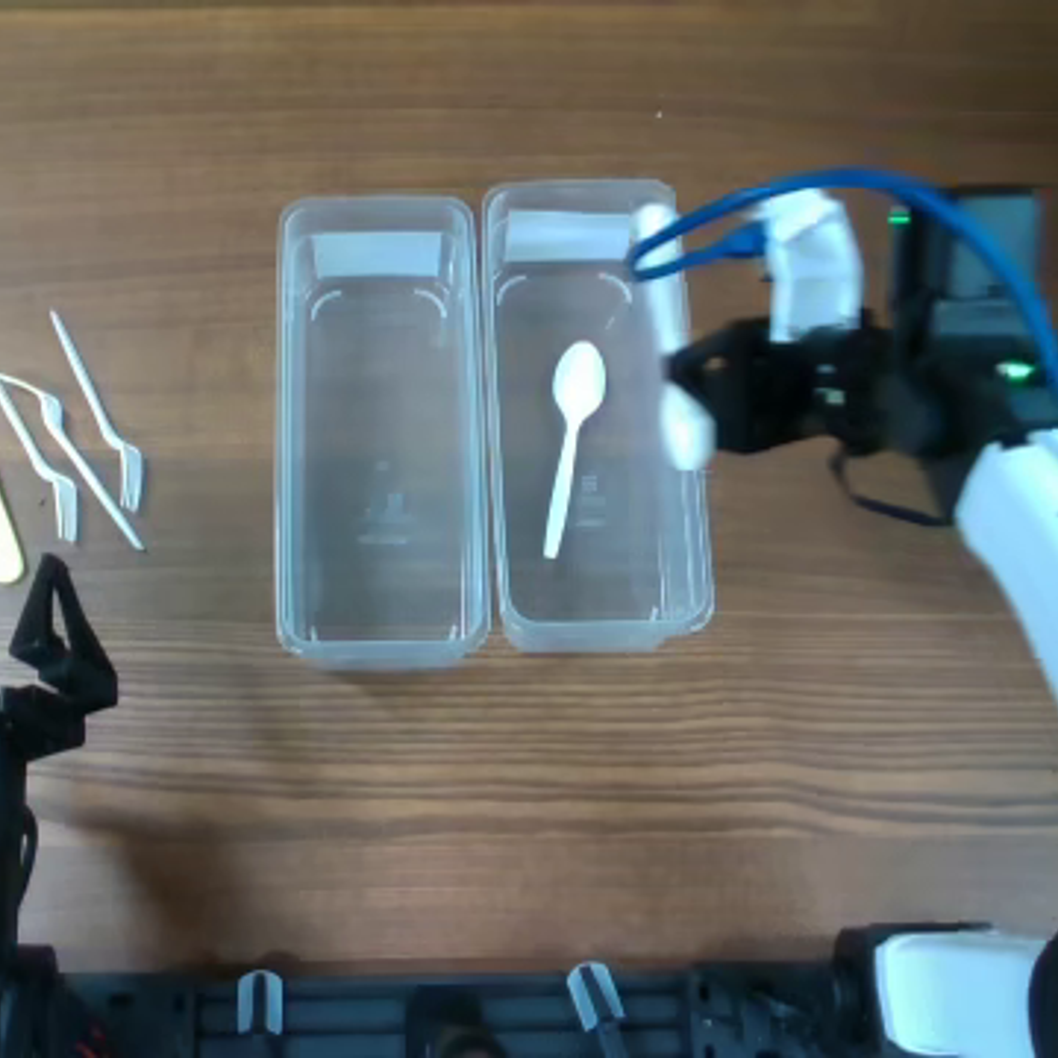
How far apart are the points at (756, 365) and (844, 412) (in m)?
0.052
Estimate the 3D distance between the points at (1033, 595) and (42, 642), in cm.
45.4
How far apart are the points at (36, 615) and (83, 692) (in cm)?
4.8
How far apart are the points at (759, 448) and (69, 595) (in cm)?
38.0
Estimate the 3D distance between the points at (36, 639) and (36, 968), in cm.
17.2
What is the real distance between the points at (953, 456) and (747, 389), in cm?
14.5
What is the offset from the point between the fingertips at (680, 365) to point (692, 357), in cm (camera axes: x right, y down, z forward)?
0.2, -0.2, -2.2
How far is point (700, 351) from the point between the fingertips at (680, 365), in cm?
3.2
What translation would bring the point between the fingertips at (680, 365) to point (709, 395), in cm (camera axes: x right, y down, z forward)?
1.0, 2.1, -3.4
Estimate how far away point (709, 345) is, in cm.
75.8
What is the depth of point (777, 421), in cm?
71.3
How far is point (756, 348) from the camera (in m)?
0.694
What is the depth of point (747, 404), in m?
0.698
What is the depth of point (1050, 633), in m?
0.514
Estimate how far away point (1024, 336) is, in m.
0.607
